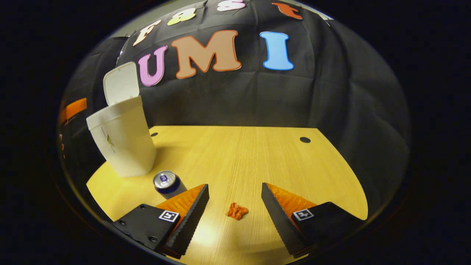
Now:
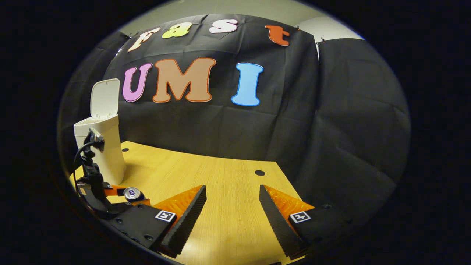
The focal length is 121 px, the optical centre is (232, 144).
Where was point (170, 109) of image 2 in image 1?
[198, 83]
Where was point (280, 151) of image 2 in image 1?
[321, 116]
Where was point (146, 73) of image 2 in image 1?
[162, 55]
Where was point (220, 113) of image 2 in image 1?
[253, 79]
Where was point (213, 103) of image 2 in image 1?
[244, 70]
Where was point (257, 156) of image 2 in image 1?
[299, 122]
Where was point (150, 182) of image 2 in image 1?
[186, 162]
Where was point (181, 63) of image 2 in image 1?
[199, 38]
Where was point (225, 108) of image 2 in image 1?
[258, 73]
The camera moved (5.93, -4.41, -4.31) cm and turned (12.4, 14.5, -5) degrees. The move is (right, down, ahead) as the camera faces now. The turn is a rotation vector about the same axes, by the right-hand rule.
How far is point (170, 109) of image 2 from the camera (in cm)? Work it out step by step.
Same point in image 1: (198, 83)
Lens distortion: too large to triangulate
Estimated depth ≈ 60.8 cm
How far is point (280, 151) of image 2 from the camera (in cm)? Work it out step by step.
Same point in image 1: (321, 116)
Lens distortion: too large to triangulate
Estimated depth ≈ 73.7 cm
